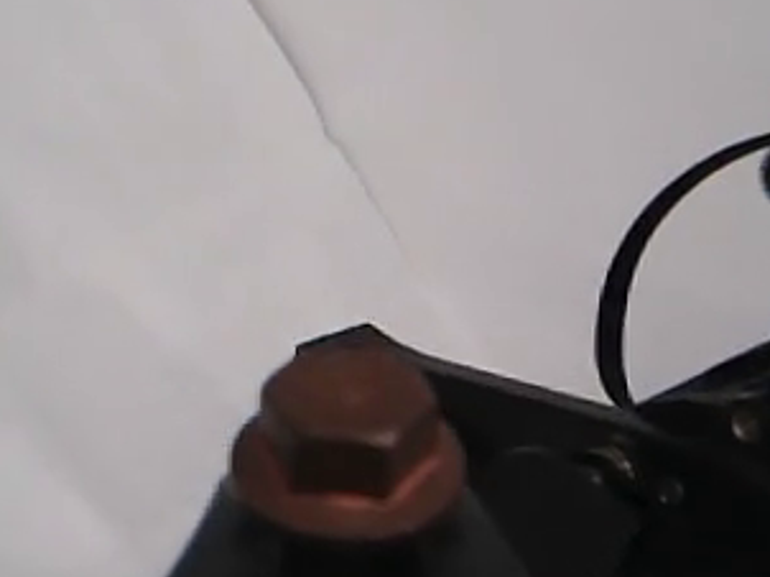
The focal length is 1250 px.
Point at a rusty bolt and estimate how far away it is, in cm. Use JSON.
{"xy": [350, 453], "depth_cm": 10.0}
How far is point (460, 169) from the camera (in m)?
0.761
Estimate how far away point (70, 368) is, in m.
0.504
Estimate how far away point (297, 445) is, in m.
0.100
